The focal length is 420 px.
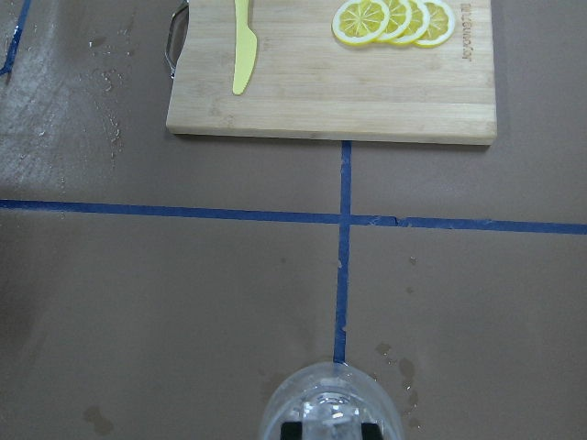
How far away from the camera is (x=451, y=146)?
16.66 inches

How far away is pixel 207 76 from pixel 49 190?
0.206 metres

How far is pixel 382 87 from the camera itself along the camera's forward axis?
429 mm

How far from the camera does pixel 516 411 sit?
35.5cm

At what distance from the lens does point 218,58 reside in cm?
45.5

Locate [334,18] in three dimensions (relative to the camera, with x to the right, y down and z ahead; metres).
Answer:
(0.042, -0.214, 0.453)

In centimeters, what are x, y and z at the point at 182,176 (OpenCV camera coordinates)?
(-11.6, -4.4, 44.0)

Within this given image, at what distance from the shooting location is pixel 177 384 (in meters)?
0.385

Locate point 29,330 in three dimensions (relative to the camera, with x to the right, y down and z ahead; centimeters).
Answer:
(-25.7, 10.9, 41.0)

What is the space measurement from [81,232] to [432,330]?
1.167ft

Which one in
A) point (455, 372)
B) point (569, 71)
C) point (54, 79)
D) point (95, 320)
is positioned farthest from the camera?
point (54, 79)

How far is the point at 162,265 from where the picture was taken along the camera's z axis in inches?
16.39

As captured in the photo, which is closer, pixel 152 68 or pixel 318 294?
pixel 318 294

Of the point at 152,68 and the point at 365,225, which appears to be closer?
the point at 365,225

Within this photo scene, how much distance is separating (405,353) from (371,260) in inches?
3.43

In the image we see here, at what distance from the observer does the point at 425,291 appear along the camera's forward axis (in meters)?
0.388

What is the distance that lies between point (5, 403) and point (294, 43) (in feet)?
1.490

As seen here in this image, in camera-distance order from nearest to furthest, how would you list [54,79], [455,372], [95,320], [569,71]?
[455,372]
[95,320]
[569,71]
[54,79]

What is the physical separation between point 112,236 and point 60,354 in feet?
0.396

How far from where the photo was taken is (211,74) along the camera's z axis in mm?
450

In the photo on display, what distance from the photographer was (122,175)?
1.465ft

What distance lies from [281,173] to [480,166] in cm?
19.6

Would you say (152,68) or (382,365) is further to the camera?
(152,68)
